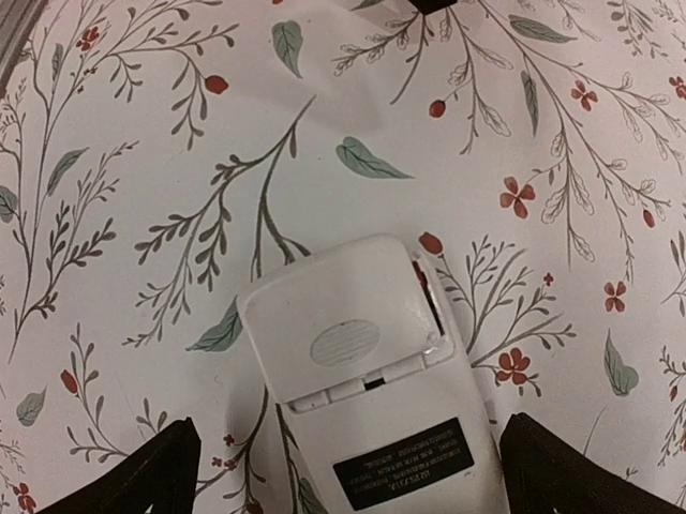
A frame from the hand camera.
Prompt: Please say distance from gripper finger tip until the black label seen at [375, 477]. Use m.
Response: 0.012 metres

